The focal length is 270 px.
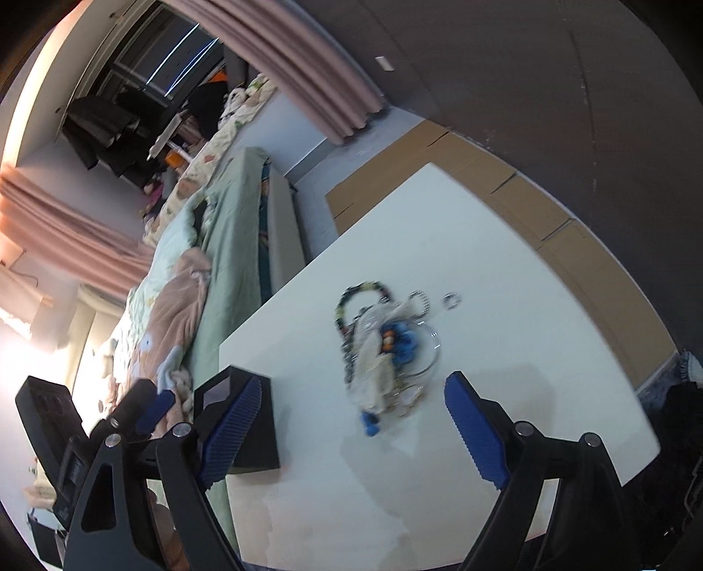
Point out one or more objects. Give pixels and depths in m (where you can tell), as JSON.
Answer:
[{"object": "box", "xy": [259, 439], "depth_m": 0.251}, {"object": "small ring", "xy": [451, 300]}]

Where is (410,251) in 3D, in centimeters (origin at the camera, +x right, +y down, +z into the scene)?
(5.9, -4.9, 26.1)

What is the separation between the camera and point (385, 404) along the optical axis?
19.8 cm

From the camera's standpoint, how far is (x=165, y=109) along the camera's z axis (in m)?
1.589

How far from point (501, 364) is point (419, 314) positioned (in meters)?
0.084

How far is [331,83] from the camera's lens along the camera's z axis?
112.8cm

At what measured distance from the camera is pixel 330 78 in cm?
111.6

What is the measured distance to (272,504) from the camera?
230 mm

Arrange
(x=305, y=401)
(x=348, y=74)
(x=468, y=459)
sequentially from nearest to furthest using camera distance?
(x=468, y=459) → (x=305, y=401) → (x=348, y=74)

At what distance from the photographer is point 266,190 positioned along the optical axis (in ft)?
3.809

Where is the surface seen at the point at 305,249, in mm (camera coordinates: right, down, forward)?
(-215, -244, 1249)

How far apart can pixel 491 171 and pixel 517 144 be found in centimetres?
17.9

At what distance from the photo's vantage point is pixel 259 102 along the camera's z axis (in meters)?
1.219

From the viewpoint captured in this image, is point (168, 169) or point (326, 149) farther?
point (168, 169)

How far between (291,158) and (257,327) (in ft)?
5.137

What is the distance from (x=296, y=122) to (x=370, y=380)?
5.627 feet

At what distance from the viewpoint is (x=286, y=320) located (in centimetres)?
34.4

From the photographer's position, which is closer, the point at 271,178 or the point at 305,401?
the point at 305,401
